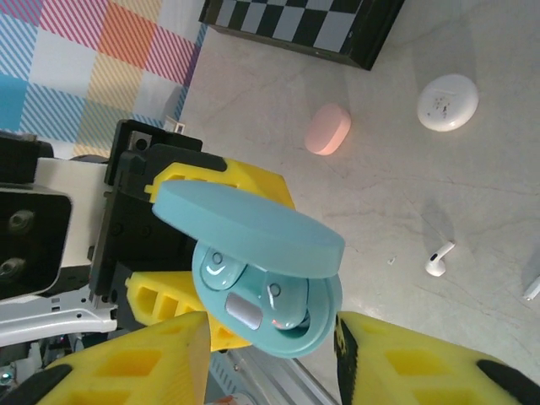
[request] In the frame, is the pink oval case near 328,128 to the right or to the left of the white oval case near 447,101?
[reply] left
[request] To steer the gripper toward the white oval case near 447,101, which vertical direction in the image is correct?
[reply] up
